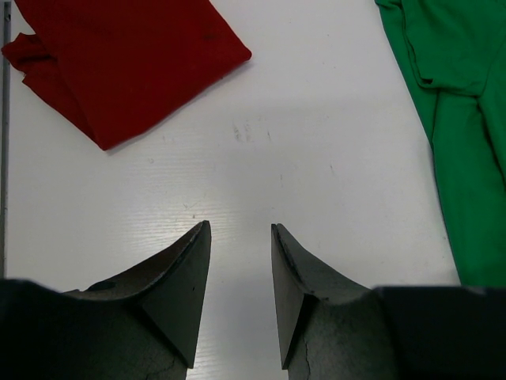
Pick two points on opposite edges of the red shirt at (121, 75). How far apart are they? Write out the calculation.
Actual size: about 22.8 cm
Edges: (24, 75), (226, 75)
Apparent size = 226 - 24 = 202 px
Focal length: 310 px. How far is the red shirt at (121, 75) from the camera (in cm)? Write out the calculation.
Distance = focal length * actual size / apparent size = 310 * 22.8 / 202 = 35.0 cm
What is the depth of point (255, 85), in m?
0.39
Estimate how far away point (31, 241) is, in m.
0.33
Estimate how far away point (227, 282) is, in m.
0.34
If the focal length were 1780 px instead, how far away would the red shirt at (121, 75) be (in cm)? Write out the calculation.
Distance = focal length * actual size / apparent size = 1780 * 22.8 / 202 = 200.9 cm
